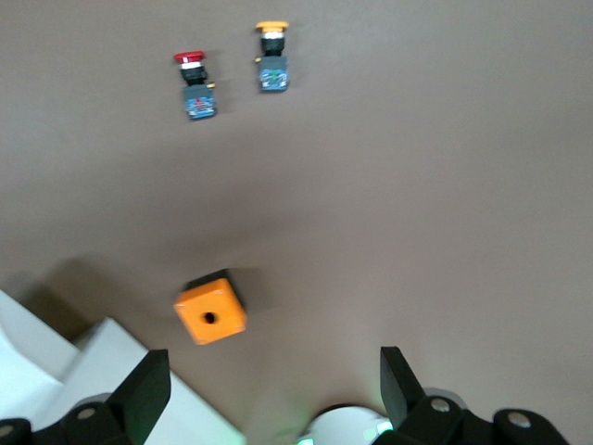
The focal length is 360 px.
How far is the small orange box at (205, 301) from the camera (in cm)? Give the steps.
Physical size ≈ 9.8 cm
Opposite edges: (196, 280), (222, 338)
Apparent size = sqrt((222 - 196)^2 + (338 - 280)^2) = 64 px
Distance from the camera = focal length * physical size / apparent size = 360 * 9.8 / 64 = 55.1 cm
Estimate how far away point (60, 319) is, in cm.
57.7
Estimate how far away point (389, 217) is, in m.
0.55
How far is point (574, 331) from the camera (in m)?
0.65
